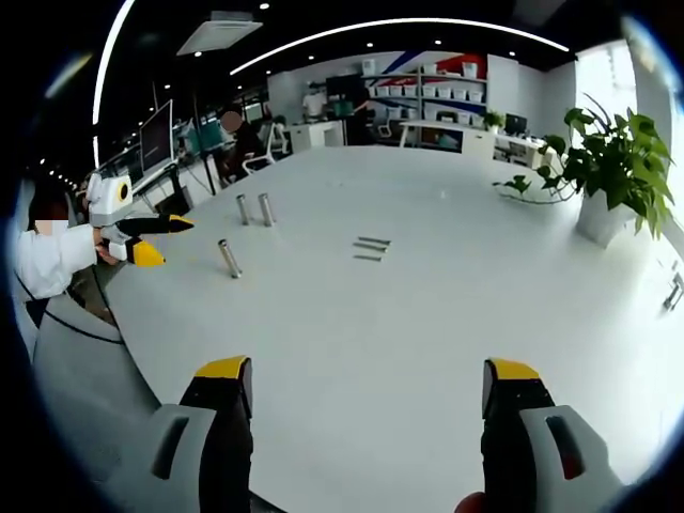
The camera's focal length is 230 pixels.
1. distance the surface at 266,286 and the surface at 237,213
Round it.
They're about 32 centimetres apart.
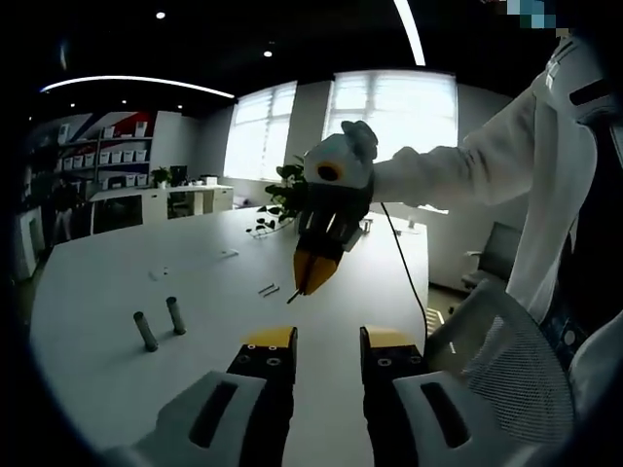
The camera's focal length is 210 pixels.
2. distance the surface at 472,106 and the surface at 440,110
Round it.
They're about 48 centimetres apart.
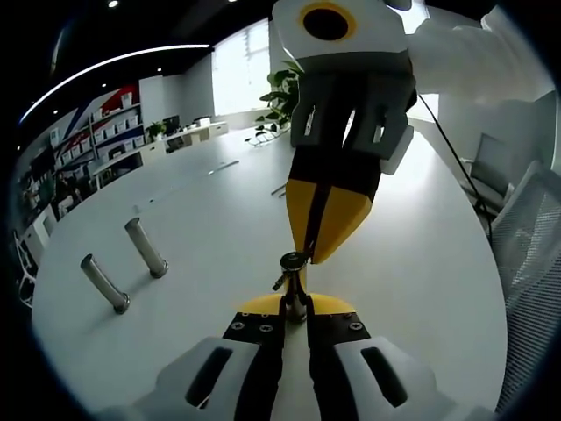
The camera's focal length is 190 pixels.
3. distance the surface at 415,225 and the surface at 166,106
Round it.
They're about 601 centimetres apart.
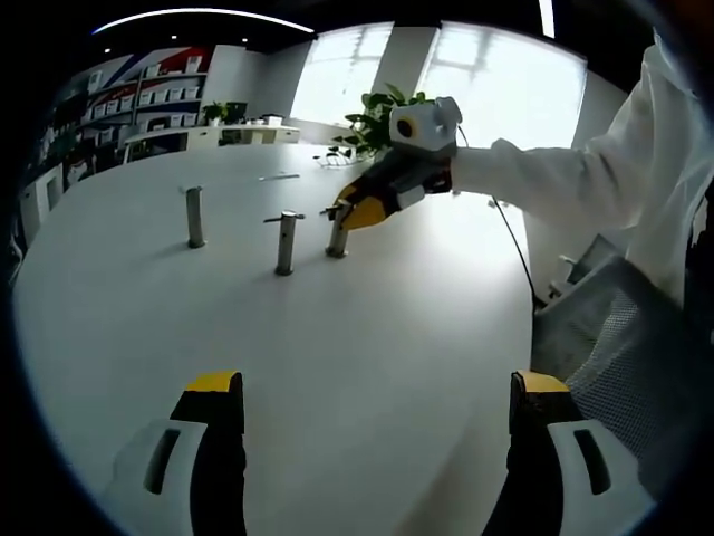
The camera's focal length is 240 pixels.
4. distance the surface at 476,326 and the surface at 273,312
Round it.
They're about 21 centimetres apart.
